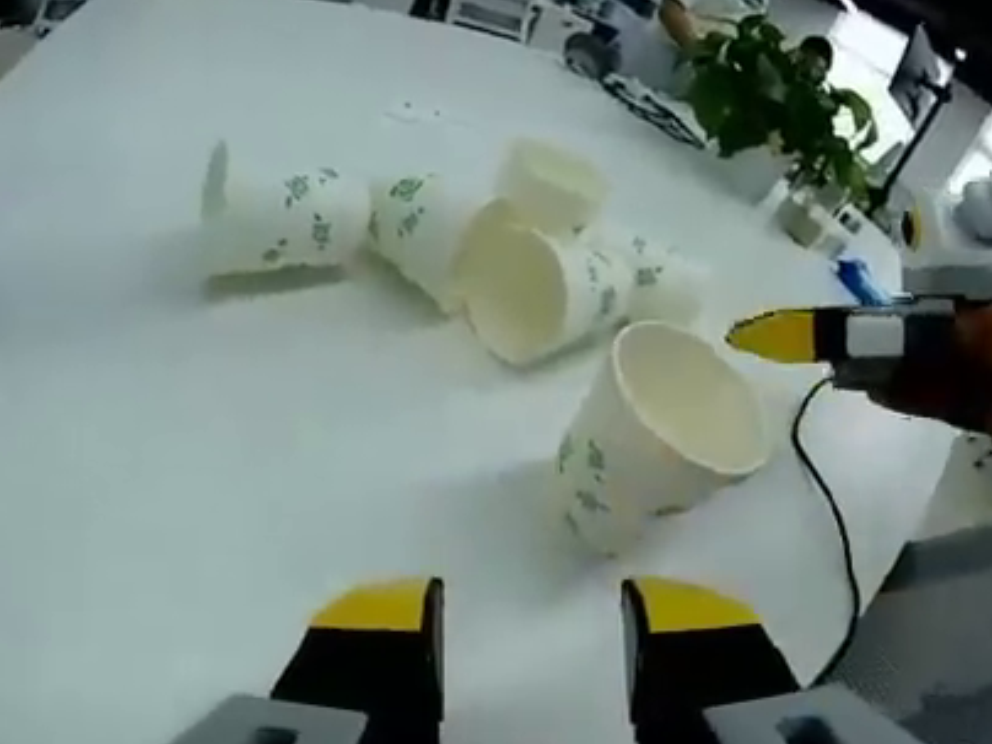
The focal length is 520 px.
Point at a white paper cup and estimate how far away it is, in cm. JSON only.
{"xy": [553, 185], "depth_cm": 28.8}
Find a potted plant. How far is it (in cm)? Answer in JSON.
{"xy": [759, 94], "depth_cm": 68.2}
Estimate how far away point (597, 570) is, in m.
0.218
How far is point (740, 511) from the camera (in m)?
0.281
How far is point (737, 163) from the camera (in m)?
0.823
